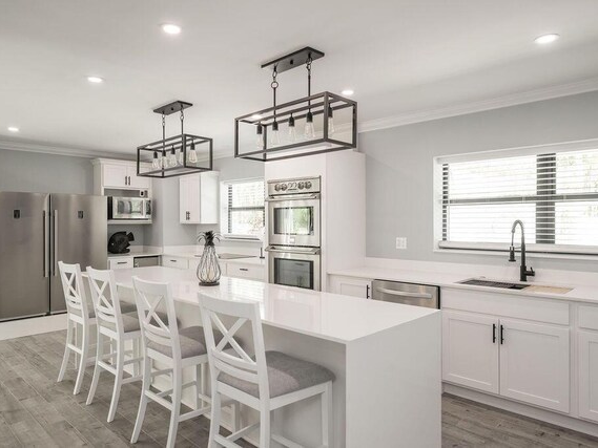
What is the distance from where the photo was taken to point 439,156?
4.03 m

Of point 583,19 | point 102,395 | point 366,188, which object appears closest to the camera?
point 583,19

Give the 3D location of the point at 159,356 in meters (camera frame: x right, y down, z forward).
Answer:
(-0.84, 0.80, 2.58)

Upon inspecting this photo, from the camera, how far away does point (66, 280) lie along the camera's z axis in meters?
3.60

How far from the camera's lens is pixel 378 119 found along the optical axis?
14.3 feet

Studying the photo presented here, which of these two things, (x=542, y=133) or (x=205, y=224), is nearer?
(x=542, y=133)

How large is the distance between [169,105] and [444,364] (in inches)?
125

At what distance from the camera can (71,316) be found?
3657 millimetres

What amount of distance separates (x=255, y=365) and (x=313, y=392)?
347 mm

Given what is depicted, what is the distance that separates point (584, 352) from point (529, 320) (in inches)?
14.1

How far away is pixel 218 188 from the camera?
21.4ft

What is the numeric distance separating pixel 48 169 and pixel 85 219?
1035mm

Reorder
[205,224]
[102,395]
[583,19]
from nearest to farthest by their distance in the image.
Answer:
1. [583,19]
2. [102,395]
3. [205,224]

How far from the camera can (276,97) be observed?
11.5 ft

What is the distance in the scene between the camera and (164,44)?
8.29 ft

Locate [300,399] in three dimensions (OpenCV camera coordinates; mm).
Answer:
(5, 804, 1957)

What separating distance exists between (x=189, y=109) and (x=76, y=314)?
2.06m

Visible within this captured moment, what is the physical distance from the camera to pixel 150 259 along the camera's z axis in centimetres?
642

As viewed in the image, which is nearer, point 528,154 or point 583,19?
point 583,19

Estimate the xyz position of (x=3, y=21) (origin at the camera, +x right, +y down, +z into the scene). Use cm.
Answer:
(-154, -106, 223)

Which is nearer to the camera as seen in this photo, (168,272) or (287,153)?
(168,272)

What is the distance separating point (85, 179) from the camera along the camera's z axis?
6.32 meters

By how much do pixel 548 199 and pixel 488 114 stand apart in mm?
878
